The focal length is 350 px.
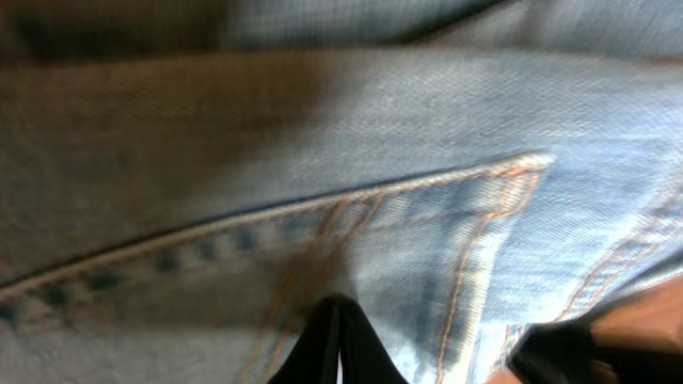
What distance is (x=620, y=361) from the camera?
0.159m

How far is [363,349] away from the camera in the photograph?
0.065m

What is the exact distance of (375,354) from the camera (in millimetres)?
63

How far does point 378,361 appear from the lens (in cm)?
6.1
